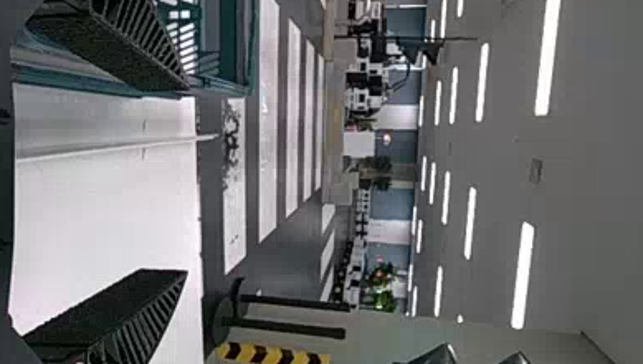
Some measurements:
Is the surface at (503,293) less than 6 m out from the lens? Yes or no?
yes

Which object, the surface at (448,290) or the surface at (514,205), has more distance to the camera? Use a full sentence.
Between the surface at (448,290) and the surface at (514,205), the one lying at greater depth is the surface at (448,290).

I need the actual distance from the surface at (50,247) to the surface at (496,205), not the on-screen one. [m] No need to be exact. Use a full sentence.
The distance separating the surface at (50,247) and the surface at (496,205) is roughly 5.4 m.

Is the surface at (409,91) further back in the scene than the surface at (22,298)? Yes or no?
yes

The surface at (50,247) and the surface at (496,205): how much farther off is the second one in m? No need to be exact. Use a full sentence.
The surface at (496,205) is farther from the camera than the surface at (50,247) by 4.6 m.

